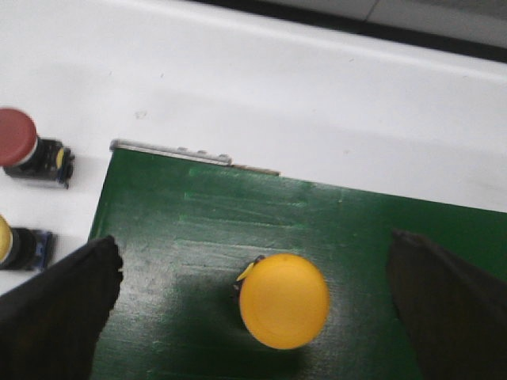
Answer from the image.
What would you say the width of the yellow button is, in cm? 3.8 centimeters
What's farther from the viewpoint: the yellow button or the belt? the belt
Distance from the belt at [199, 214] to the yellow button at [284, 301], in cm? 10.0 centimeters
